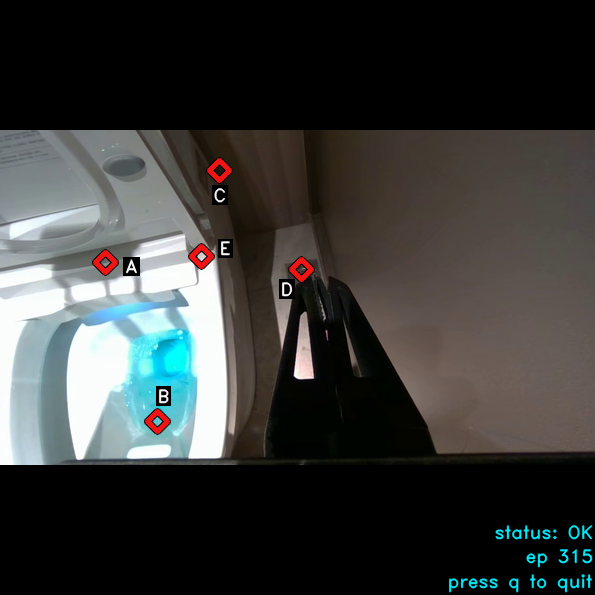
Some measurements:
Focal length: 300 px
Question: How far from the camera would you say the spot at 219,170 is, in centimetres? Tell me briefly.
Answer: Approximately 69.5 cm.

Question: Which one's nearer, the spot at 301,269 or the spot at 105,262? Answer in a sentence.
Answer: The spot at 105,262 is closest.

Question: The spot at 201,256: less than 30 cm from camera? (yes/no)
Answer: no

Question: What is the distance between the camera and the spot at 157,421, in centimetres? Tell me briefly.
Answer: Roughly 59.6 cm.

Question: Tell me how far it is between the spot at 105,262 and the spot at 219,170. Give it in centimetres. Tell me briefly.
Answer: About 36.0 cm apart.

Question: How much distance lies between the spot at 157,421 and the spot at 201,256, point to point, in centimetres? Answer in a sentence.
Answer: That's roughly 35.6 cm.

